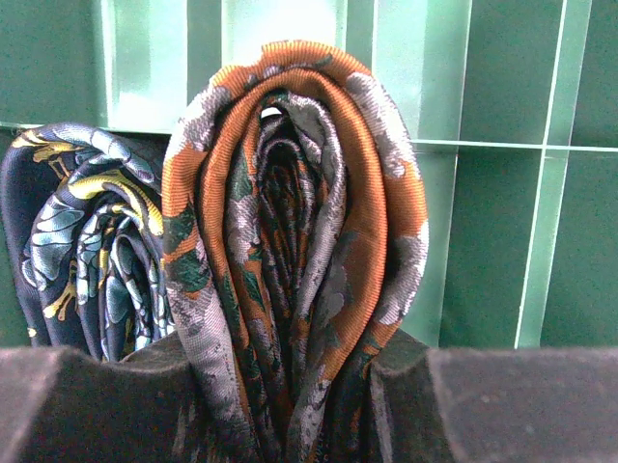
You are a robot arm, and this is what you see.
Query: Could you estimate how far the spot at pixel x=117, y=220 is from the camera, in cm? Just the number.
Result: 12.8
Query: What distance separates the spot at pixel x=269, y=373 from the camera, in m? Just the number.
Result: 0.073
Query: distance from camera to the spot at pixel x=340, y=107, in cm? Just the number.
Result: 6.5
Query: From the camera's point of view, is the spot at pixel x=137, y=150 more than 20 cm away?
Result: nope
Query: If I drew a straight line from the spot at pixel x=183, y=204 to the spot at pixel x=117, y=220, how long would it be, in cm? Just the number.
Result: 8.0
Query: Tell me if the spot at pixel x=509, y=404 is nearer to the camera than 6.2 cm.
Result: yep
